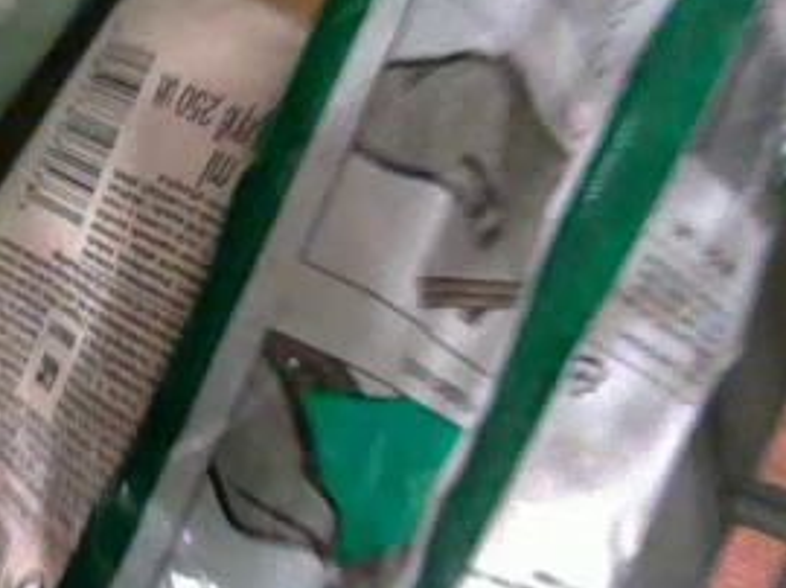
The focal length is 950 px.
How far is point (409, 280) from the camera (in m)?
0.123
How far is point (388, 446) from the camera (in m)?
0.126
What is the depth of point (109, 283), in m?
0.125
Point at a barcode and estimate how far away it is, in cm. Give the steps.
Position in the image: (80, 147)
Edge pixels: (51, 210), (124, 46)
Span in pixels = sqrt((124 - 51)^2 + (210 - 46)^2) = 180 px
Actual span: about 2.6 cm
Distance from the camera = focal length * actual span / span in pixels = 950 * 2.6 / 180 = 13.7 cm
